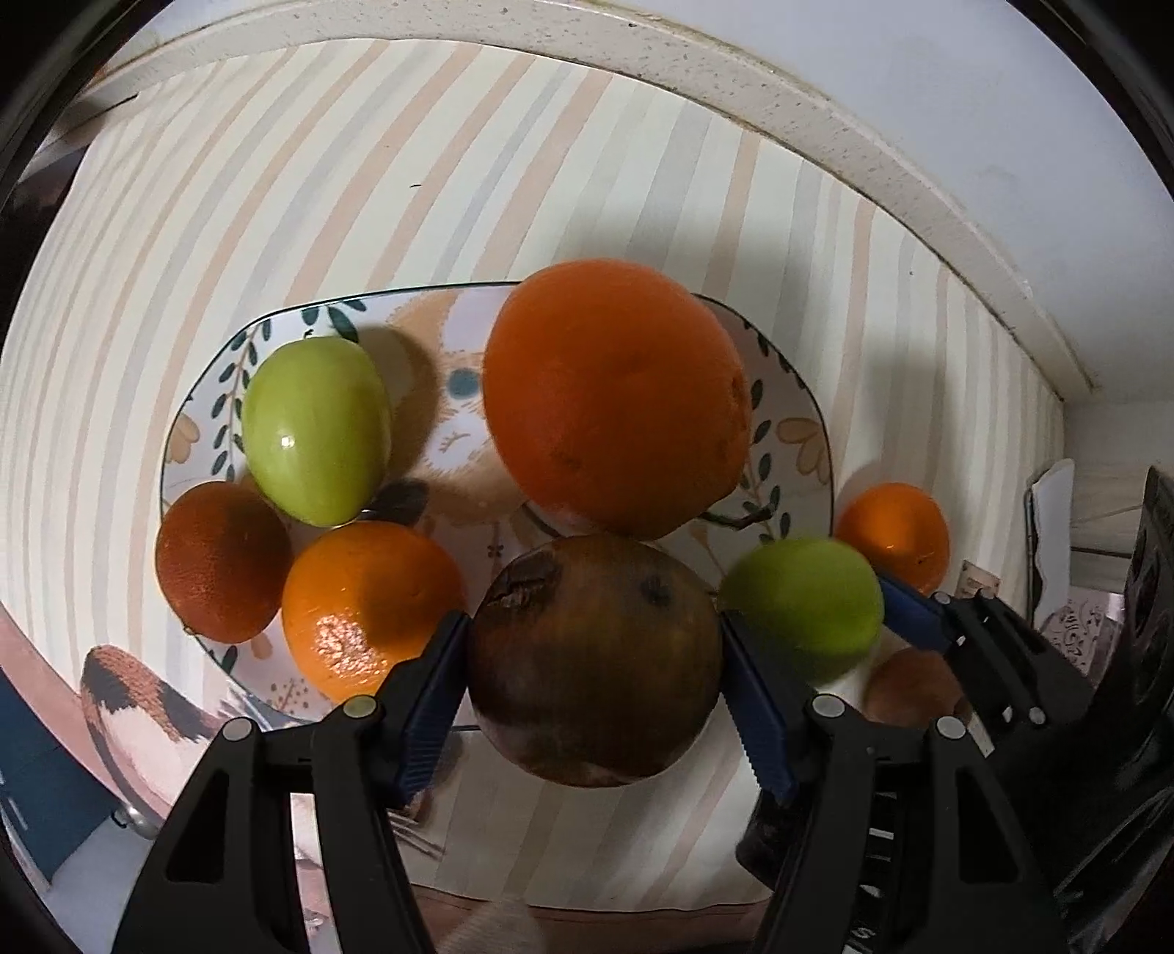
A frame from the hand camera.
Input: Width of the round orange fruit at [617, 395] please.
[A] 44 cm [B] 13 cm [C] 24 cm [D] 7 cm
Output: D
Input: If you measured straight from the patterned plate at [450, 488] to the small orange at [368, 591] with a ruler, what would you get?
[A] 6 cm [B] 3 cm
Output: A
